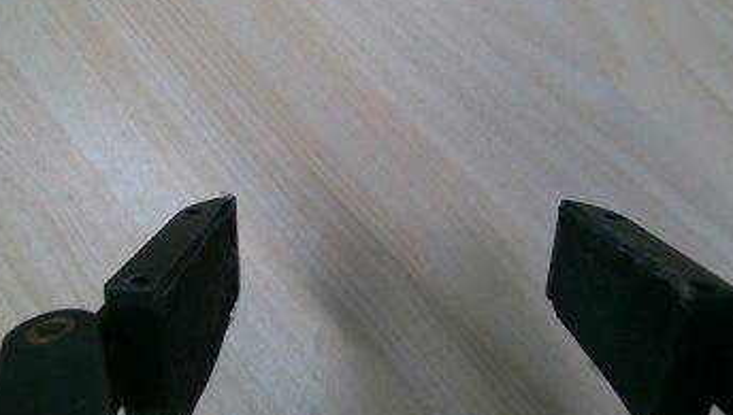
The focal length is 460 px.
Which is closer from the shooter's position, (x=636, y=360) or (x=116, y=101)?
(x=636, y=360)

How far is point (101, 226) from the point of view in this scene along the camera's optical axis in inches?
5.40

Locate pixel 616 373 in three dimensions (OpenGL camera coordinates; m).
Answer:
(0.041, -0.027, -0.079)

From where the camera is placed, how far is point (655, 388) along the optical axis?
0.070m

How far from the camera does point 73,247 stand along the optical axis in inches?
5.40

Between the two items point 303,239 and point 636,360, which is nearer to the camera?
point 636,360

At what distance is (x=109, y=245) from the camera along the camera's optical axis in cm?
13.6

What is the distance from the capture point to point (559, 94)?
0.129m

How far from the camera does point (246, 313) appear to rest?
0.432 feet

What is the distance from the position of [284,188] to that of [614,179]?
0.091 metres

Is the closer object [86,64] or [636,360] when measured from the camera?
[636,360]

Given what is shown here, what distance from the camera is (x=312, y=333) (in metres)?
0.130

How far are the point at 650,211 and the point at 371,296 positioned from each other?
0.255 ft

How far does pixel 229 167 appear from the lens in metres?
0.135

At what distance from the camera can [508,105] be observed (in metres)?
0.130

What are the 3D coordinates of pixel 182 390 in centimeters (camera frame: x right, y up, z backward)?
(-2.8, -2.8, -6.9)

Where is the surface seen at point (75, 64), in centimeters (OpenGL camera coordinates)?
(-9.3, 4.6, -14.2)

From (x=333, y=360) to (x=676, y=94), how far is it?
11.8 cm

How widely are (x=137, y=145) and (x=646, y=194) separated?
146 millimetres

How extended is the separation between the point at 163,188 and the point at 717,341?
0.132m
